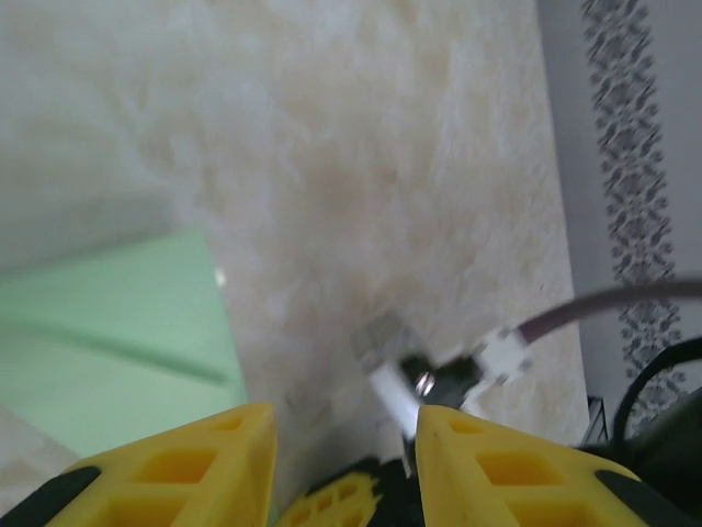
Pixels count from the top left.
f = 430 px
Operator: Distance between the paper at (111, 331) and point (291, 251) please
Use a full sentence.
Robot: The distance separating the paper at (111, 331) and point (291, 251) is roughly 8.8 cm.
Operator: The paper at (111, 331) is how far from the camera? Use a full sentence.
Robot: Seen from the camera, the paper at (111, 331) lies at a depth of 14.7 cm.
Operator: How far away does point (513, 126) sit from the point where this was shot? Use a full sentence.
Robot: Seen from the camera, point (513, 126) lies at a depth of 44.7 cm.
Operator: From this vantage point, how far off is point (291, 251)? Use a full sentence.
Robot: The camera sees point (291, 251) at a depth of 21.0 cm.
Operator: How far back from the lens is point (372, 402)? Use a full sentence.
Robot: The z-distance from the camera to point (372, 402) is 24.9 cm.
